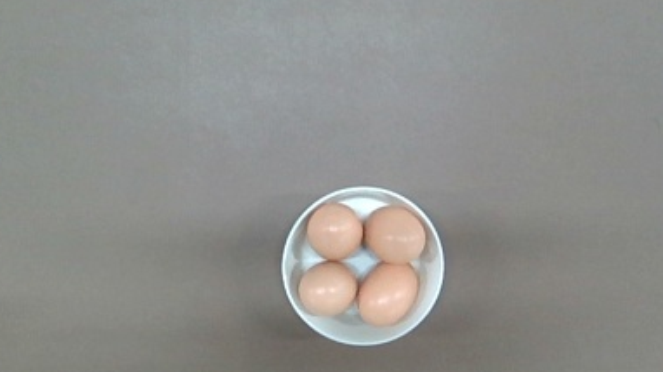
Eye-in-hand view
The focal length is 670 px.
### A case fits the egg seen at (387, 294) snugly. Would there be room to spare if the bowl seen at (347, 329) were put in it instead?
no

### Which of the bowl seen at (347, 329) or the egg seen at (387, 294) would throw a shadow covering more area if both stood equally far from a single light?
the bowl

